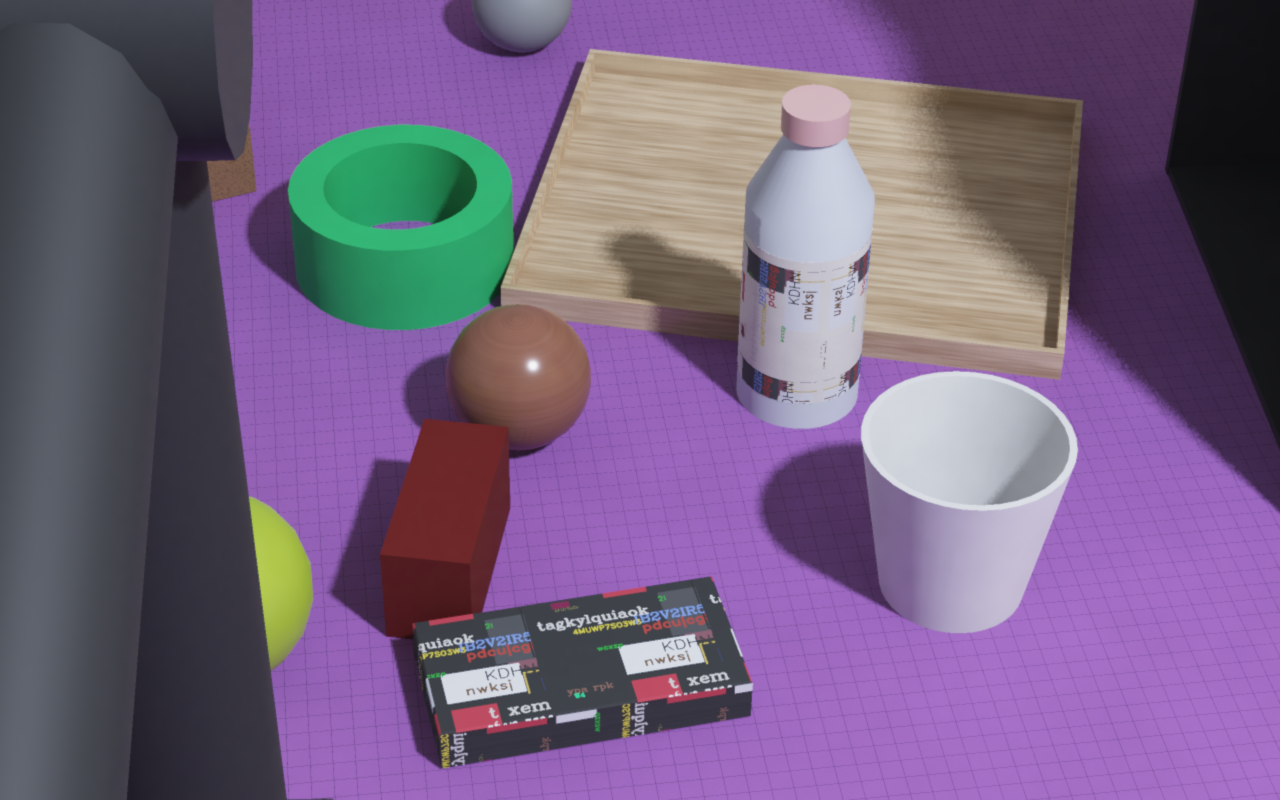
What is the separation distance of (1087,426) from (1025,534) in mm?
163

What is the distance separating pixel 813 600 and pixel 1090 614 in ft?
0.390

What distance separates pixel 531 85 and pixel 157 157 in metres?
0.888

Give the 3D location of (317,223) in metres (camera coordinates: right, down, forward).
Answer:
(-0.156, -0.085, 1.194)

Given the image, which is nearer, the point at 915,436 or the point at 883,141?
the point at 915,436

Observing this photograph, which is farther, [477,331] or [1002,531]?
[477,331]

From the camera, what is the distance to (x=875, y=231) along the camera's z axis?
1.273 meters

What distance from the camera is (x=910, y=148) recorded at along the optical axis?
1334 mm

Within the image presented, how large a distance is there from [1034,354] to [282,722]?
15.98 inches

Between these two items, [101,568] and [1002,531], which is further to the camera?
[1002,531]

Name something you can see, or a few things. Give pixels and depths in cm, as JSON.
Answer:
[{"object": "block", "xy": [446, 525], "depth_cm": 102.8}, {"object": "bottle", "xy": [805, 268], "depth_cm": 109.5}]

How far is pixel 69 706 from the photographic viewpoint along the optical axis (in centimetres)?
44.1

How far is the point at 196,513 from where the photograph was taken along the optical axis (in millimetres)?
607

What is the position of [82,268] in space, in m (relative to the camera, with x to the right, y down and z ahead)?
(-0.108, -0.026, 0.480)

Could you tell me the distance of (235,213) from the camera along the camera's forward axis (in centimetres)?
128.4

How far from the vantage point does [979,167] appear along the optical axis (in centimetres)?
132.0

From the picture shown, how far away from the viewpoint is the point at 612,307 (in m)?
1.205

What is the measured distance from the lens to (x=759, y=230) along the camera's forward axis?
3.596 feet
